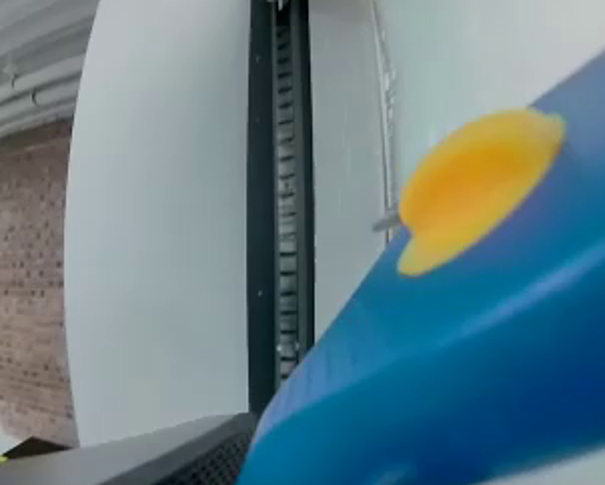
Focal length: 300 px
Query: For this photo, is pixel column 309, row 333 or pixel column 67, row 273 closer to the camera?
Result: pixel column 309, row 333
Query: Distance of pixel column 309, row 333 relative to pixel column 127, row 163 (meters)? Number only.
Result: 0.272
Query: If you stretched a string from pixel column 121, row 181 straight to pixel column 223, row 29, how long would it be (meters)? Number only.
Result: 0.211
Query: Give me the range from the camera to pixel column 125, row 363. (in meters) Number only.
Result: 0.290
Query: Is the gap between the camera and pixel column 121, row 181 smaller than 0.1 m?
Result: No.
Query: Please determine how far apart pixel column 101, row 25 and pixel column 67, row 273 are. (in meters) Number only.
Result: 0.341
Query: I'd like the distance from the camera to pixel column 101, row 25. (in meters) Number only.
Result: 0.328
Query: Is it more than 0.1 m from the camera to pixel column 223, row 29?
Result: Yes.
